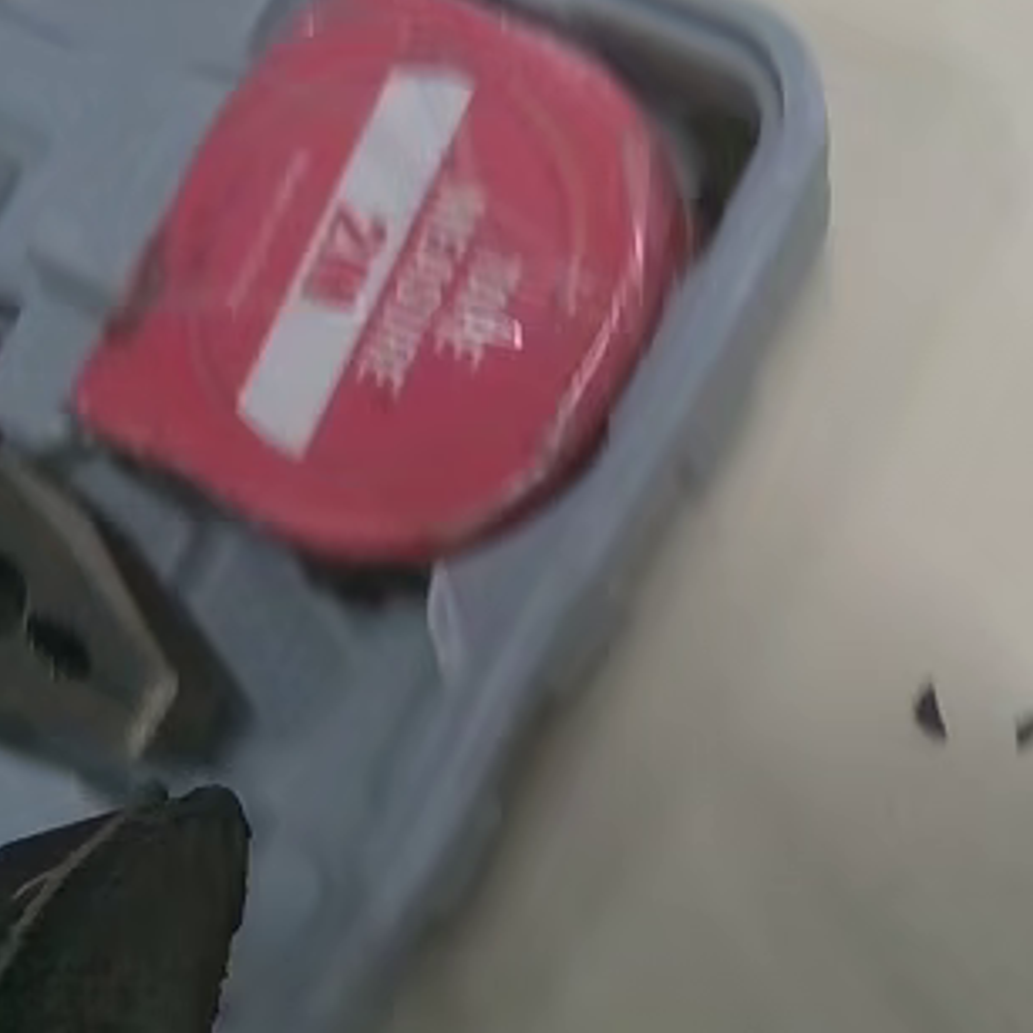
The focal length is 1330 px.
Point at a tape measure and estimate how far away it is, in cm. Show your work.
Pixel: (418, 254)
Edge pixels: (275, 531), (537, 30)
Span in the image = √((537 − 275)² + (531 − 30)²) = 565 px
Real span ≈ 5.5 cm
Distance from the camera = focal length × real span / span in the image = 1330 × 5.5 / 565 = 12.9 cm
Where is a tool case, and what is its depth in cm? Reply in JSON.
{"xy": [8, 102], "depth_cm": 17.2}
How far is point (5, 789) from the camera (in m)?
0.15
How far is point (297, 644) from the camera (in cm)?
14.3
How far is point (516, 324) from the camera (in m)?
0.12
